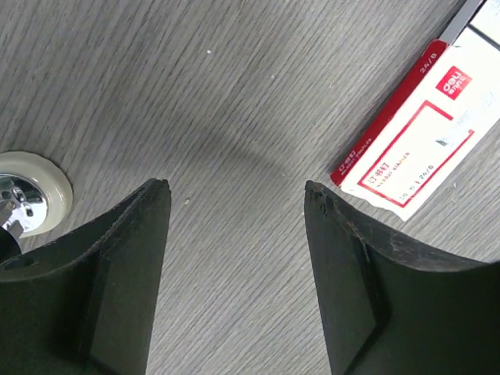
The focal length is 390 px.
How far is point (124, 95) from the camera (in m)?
0.147
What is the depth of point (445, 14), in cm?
14.2
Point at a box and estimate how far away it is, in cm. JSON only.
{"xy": [461, 87], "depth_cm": 14.3}
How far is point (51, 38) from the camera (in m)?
0.136
